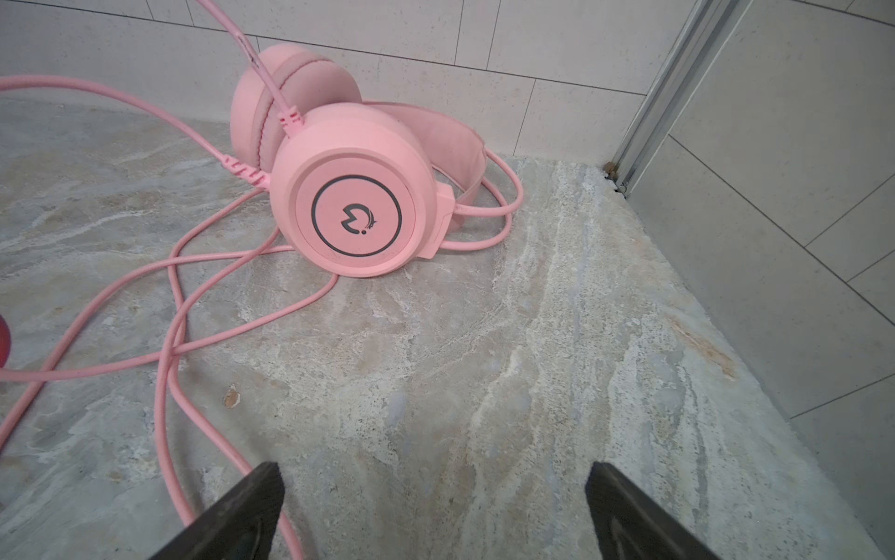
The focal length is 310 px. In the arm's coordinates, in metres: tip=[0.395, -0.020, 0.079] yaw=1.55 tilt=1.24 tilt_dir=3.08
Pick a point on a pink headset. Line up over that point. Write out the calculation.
Pink headset: pixel (340, 156)
Spot straight below the gripper: (410, 531)
Offset right in the picture ≈ -0.049 m
Offset up in the picture ≈ 0.135 m
Picture right, in the arm's axes = (cos(yaw), sin(yaw)) = (cos(1.55), sin(1.55)) = (0.021, 1.000)
Picture up, in the arm's axes = (-sin(yaw), cos(yaw)) = (-1.000, 0.021)
Move = offset right · picture right + offset up · picture up = -0.049 · (0.021, 1.000) + 0.135 · (-1.000, 0.021) = (-0.136, -0.046) m
Target = tip + move = (0.395, -0.020) + (-0.136, -0.046) = (0.259, -0.066) m
Length of the move = √((-0.136)² + (-0.046)²) = 0.144 m
Lined up already (within 0.02 m)? 0.144 ≥ 0.02, so no
